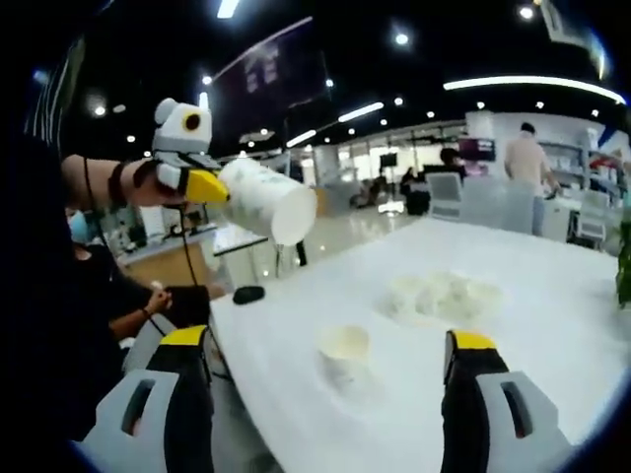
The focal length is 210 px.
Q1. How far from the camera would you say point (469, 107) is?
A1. 338.8 cm

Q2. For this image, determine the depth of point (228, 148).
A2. 515.1 cm

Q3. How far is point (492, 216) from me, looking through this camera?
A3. 84.6 cm

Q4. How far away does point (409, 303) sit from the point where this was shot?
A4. 37.9 cm

